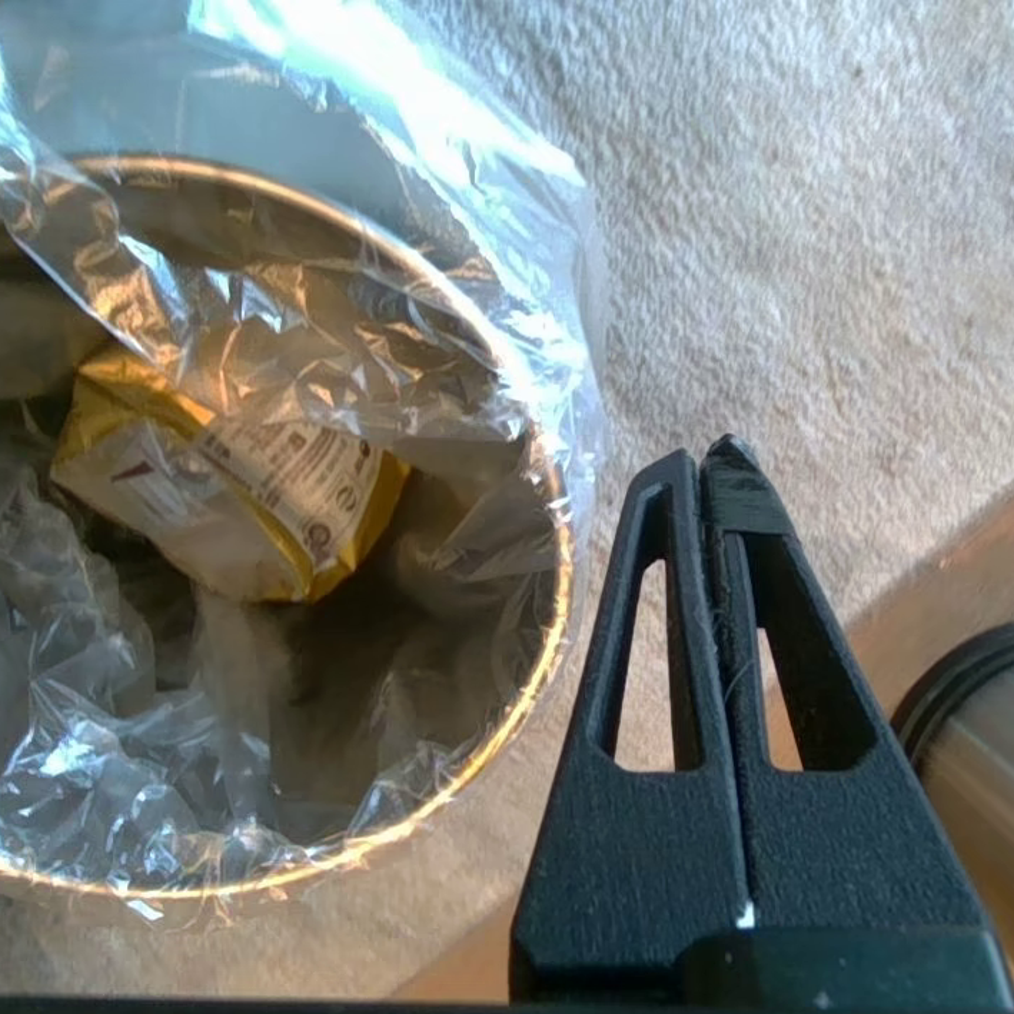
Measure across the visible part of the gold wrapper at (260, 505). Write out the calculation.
Real span ≈ 12.9 cm
Edges: (63, 433), (372, 547)
Span in the image = √((372 - 63)² + (547 - 433)²) = 329 px
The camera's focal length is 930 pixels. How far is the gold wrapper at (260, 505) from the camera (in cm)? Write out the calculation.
Distance from the camera = focal length × real span / span in the image = 930 × 12.9 / 329 = 36.5 cm
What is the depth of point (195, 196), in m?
0.206
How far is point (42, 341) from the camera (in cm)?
29.5
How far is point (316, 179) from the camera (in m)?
0.212
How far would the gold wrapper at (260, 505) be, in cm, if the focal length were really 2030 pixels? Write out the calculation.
Distance from the camera = focal length × real span / span in the image = 2030 × 12.9 / 329 = 79.6 cm
